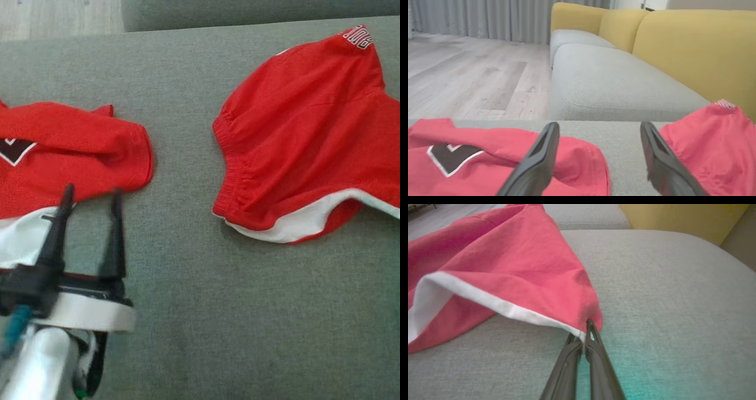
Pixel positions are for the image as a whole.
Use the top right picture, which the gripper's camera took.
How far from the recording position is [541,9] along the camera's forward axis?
3.316 metres

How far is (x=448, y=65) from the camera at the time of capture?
6.061 feet

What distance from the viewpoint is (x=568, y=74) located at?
2.565 ft

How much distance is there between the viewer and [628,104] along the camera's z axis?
0.600 m

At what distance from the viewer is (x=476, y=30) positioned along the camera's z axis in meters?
3.270

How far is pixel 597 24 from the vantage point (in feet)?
8.750

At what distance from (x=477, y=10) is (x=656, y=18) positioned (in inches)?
112.19

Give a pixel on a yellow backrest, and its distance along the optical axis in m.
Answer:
[727,48], 0.738 m

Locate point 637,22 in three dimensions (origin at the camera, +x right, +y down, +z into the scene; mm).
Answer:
(439, -588, 1605)

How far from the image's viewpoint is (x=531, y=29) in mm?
3397

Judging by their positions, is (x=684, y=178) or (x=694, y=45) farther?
(x=694, y=45)

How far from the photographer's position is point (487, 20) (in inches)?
128.23

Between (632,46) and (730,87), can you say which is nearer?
(730,87)

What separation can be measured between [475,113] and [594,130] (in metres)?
0.972

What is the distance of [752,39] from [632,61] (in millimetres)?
570

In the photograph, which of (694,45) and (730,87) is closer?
(730,87)

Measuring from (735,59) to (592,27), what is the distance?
7.090ft

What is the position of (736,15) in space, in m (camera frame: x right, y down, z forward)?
(0.612, -0.332, 0.772)
